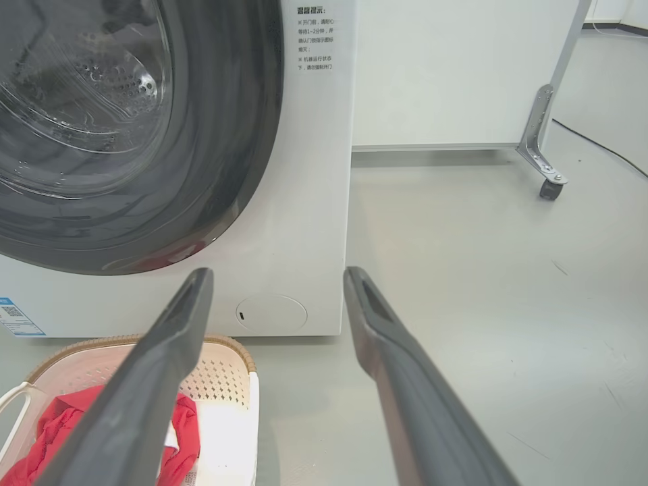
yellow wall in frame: no
pixel of the laundry basket: (223, 378)
wheeled metal leg in frame: yes
the washer at (317, 203) camera distance: 38.5 centimeters
point-to-point distance the point at (138, 260)–the point at (547, 465): 56.9 centimeters
range offset the point at (545, 210) behind the point at (269, 43): 61.4 centimeters
